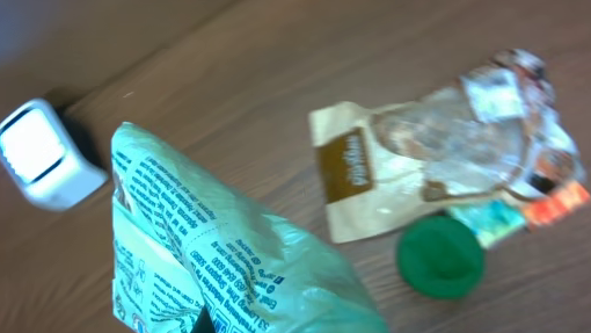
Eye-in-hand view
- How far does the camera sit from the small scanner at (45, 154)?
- 45.3 cm
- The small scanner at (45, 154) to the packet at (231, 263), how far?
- 48.4 cm
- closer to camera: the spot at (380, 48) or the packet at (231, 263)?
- the packet at (231, 263)
